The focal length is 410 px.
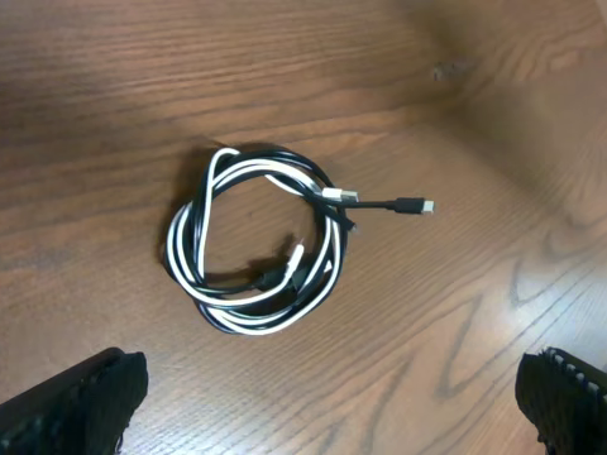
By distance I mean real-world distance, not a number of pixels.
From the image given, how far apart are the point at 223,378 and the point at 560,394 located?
0.221 m

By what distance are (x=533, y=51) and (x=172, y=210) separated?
0.547m

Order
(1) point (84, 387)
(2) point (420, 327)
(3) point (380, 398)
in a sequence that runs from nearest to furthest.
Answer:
(1) point (84, 387) → (3) point (380, 398) → (2) point (420, 327)

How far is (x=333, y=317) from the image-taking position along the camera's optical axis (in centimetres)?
31.2

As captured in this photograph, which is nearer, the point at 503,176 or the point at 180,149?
the point at 180,149

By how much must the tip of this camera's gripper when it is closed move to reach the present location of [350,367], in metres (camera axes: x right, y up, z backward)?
(0.030, -0.072, -0.215)

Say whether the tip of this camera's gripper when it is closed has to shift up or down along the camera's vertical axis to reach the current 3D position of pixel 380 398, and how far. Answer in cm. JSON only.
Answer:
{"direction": "down", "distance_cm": 10.0}

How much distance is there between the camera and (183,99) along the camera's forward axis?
0.956 ft

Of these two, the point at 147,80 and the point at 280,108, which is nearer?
the point at 147,80

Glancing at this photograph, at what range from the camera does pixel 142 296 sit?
25.3 centimetres

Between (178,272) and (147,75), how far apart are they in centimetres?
13.7

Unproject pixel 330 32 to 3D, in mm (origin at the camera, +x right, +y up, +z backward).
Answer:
(25, 177, -371)

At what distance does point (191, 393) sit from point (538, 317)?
374mm

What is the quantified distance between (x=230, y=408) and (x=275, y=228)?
12.4 centimetres

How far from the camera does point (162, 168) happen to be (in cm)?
27.4

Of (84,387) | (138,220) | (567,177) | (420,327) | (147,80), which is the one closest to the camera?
(84,387)

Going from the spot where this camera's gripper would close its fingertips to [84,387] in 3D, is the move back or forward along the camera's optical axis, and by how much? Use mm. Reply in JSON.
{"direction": "back", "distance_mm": 17}

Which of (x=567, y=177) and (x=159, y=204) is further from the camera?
(x=567, y=177)

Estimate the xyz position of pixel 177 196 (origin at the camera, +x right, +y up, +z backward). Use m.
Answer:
(-0.081, 0.020, -0.275)

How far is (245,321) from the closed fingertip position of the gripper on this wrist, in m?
0.177

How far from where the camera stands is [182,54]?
11.72 inches

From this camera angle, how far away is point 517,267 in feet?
1.424

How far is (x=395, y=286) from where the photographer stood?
0.347m

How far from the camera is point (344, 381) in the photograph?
12.03 inches

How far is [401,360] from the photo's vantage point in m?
0.334

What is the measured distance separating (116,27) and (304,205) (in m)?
0.174

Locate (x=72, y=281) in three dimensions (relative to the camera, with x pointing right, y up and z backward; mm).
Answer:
(-128, -30, -238)
